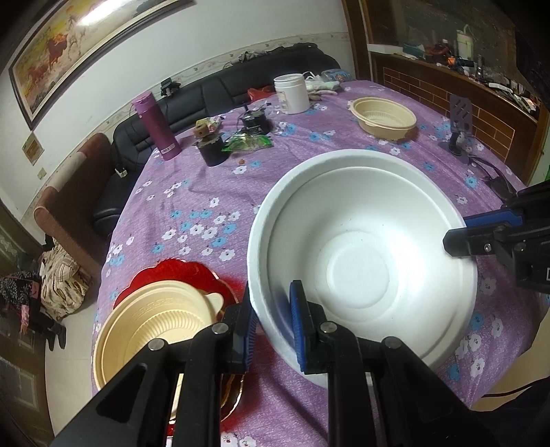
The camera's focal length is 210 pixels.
Q: How much more depth does the cream bowl at x=155, y=330 have than the large white bowl at x=361, y=254? Measure in millimeters. No need to be exact.
A: 34 mm.
Q: Tell me how far into the scene the purple bottle at x=156, y=126 sits, measured from the camera. Measure in millimeters. No need to be exact.
A: 478 mm.
Q: What's the camera's distance to point x=347, y=89? Measure in millimeters. No need to be exact.
A: 572 mm.
Q: What depth does the camera see the white jar at x=291, y=93 at? Measure in millimeters. No need to be exact.
A: 478 mm.
Q: How do the black sofa at x=213, y=93 and the red plate at x=193, y=275 compare, which is closer to the camera?
A: The red plate.
Q: Estimate depth: point x=232, y=118. Measure in millimeters. No need to be exact.
A: 595 mm.
Q: Given 700 mm, is point x=190, y=240 nearer the camera than that? (yes/no)
A: Yes.
